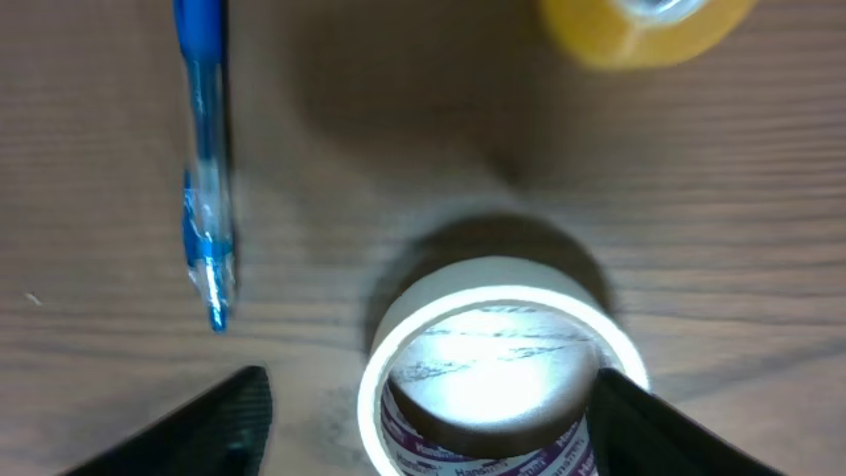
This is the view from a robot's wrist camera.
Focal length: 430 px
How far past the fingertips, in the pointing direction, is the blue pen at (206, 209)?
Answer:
5 cm forward.
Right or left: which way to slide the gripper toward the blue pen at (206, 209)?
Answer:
Should be left.
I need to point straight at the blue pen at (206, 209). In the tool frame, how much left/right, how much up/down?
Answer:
Move the gripper 7 cm left and 2 cm up.
